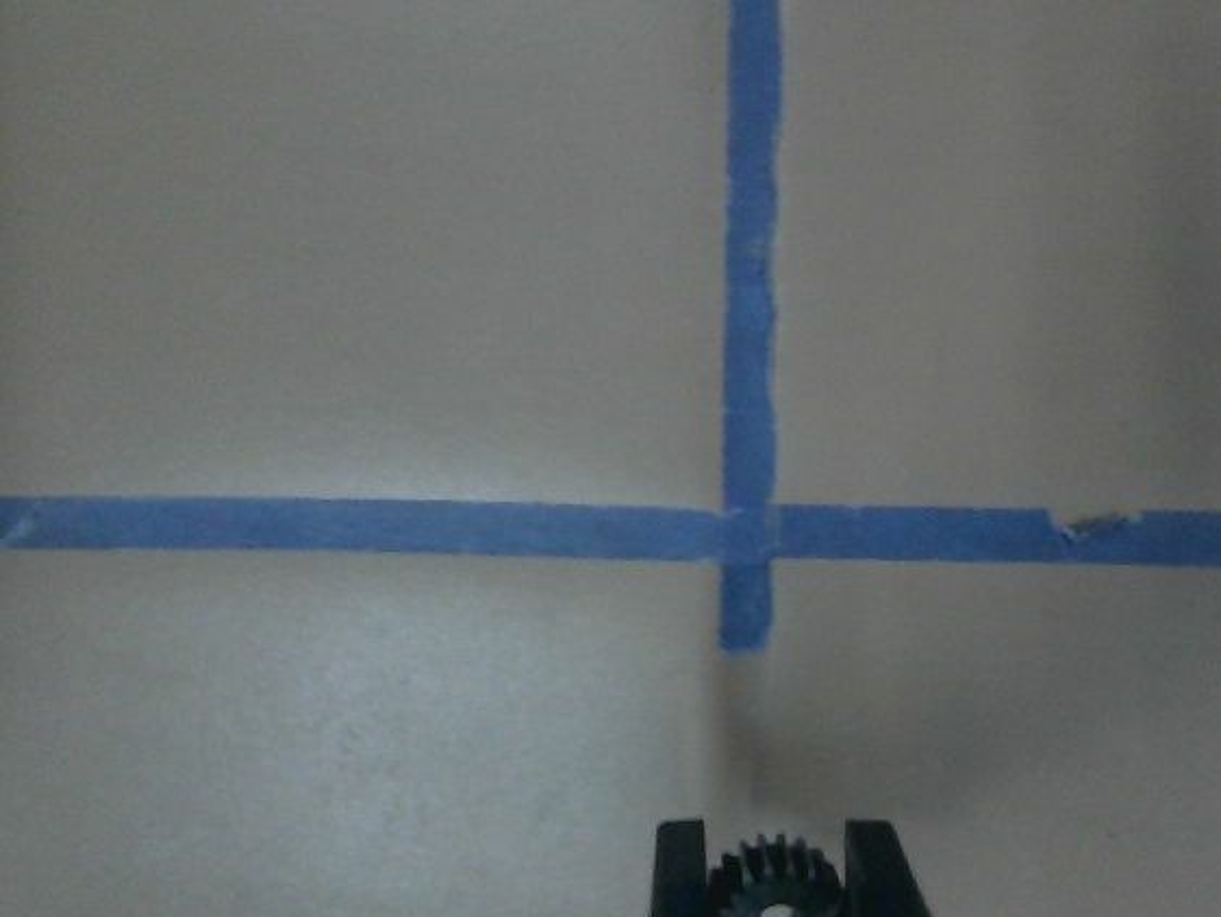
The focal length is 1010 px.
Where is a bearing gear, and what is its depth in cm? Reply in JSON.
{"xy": [774, 892], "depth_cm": 14.0}
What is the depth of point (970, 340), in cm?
18.5
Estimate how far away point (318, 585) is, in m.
0.19
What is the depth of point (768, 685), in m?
0.19
